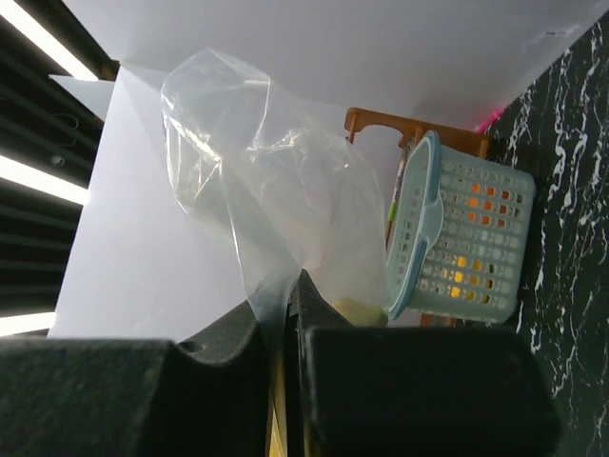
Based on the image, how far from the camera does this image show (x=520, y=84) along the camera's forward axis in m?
0.681

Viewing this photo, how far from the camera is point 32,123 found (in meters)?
2.152

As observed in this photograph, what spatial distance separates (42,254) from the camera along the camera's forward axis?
7.671 ft

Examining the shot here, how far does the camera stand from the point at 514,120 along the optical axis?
69.5 cm

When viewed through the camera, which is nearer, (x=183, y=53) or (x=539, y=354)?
(x=539, y=354)

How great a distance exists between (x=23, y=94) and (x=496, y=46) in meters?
2.402

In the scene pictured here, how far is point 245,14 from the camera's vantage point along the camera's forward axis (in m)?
0.692

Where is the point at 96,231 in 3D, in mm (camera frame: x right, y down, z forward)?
(-542, 0, 966)

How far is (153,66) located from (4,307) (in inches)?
76.57

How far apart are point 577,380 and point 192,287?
0.793 m

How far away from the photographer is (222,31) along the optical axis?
0.752 m

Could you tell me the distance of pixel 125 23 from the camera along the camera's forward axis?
0.793 metres

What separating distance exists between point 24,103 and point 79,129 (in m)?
0.445

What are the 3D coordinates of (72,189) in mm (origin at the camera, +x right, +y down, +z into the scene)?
(-1491, -270, 2380)

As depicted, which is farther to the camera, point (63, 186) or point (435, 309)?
point (63, 186)

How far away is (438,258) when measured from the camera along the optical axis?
52.5cm

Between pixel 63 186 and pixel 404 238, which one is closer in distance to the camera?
pixel 404 238

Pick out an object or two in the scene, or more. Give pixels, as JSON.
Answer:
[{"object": "film", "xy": [271, 209]}]
